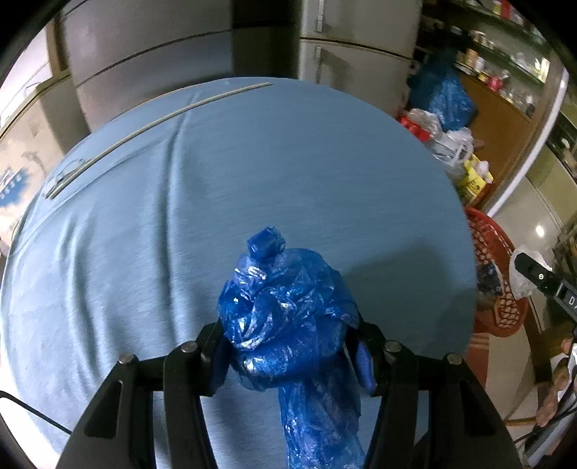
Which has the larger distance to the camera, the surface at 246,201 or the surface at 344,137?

the surface at 344,137

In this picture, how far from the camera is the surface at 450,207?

22.8 centimeters

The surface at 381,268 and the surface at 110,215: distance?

30.7 centimeters

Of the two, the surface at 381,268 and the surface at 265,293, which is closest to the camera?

the surface at 265,293

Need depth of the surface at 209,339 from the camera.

7.9 centimeters

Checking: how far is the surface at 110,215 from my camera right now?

20.7 centimeters

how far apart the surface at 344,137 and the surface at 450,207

18.4 centimeters

